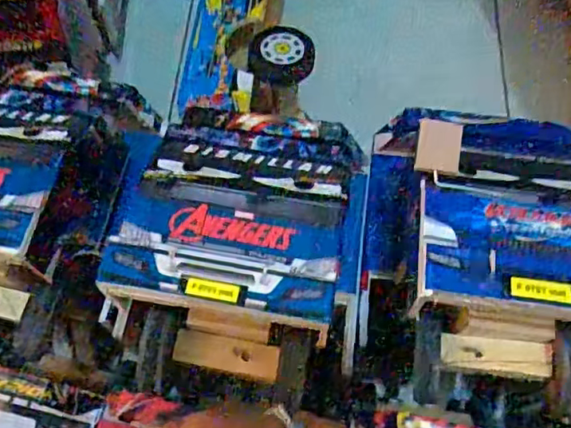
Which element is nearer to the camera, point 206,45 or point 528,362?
point 528,362

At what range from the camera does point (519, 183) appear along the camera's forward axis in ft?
0.894

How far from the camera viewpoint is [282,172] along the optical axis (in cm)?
27.9

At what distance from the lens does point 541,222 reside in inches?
10.18

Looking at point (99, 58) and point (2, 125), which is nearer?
point (2, 125)

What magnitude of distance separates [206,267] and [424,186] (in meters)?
0.106

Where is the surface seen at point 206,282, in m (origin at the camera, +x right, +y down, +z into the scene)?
(-0.032, 0.028, 0.239)

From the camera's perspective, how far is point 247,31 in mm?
537

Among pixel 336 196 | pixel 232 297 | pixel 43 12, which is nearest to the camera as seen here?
pixel 232 297

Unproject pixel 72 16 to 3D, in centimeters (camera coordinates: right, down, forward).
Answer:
(-20.3, -18.9, 55.5)

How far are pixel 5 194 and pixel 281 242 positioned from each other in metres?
0.129

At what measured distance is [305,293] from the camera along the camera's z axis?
0.238 m

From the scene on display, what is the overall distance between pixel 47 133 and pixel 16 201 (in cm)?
4.4

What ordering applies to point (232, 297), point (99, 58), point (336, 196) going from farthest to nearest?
1. point (99, 58)
2. point (336, 196)
3. point (232, 297)

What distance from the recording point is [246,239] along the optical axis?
25.4cm

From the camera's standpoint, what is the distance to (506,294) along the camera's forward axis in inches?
9.44

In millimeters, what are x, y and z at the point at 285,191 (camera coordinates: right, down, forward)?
(0, -11, 269)

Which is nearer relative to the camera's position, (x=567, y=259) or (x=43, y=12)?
(x=567, y=259)

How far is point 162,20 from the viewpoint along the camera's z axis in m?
0.831

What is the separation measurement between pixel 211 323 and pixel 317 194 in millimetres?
83

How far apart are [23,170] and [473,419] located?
0.794 feet

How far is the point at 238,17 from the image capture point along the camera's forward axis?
1.759ft

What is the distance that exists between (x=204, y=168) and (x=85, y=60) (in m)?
0.383
